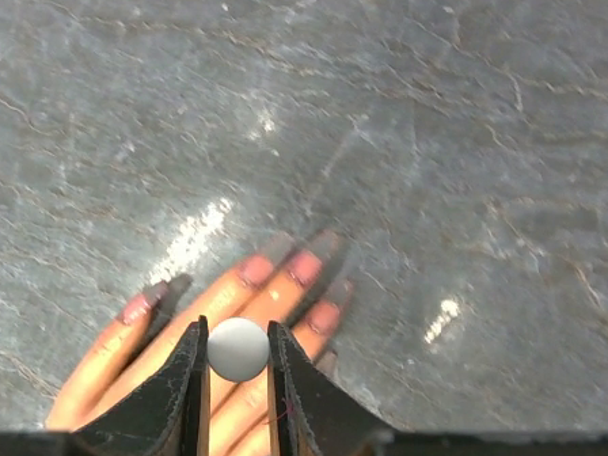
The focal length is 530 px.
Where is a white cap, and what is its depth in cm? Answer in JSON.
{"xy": [239, 349], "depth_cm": 13.1}
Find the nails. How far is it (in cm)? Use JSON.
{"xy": [303, 266], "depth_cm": 19.8}
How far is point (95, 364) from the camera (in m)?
0.227
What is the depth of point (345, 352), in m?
0.218
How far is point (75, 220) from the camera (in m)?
0.246
